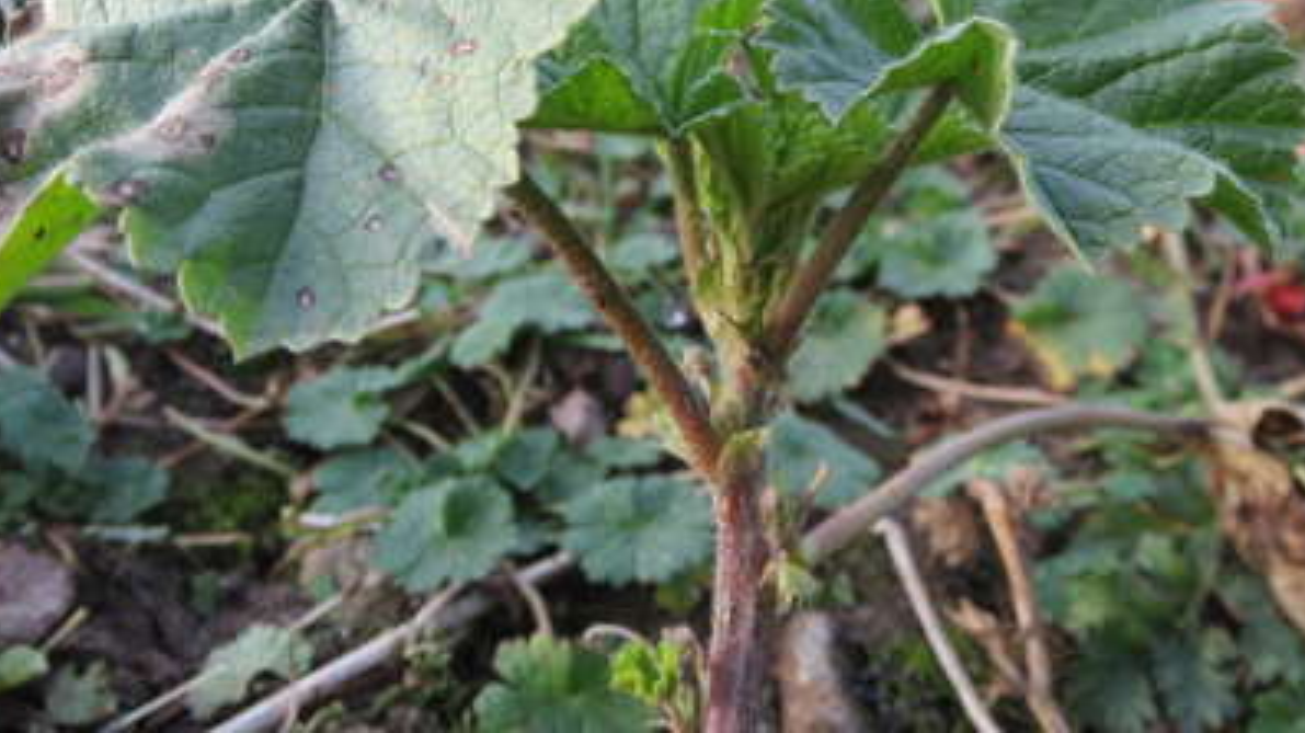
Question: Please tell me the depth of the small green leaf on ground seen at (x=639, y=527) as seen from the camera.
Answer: The camera is 382 millimeters from the small green leaf on ground seen at (x=639, y=527).

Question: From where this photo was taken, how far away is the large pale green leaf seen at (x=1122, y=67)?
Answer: I'd estimate 314 millimeters.

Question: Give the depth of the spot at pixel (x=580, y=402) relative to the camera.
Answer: 425 millimeters or so.

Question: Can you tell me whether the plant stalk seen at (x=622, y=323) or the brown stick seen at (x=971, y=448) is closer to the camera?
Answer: The plant stalk, it seems.

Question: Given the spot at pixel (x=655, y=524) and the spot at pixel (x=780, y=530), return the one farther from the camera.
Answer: The spot at pixel (x=655, y=524) is further.

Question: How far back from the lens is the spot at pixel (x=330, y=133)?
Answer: Approximately 278 millimeters.

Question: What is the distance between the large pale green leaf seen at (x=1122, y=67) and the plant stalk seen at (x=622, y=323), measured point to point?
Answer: Straight line: 84 millimeters.

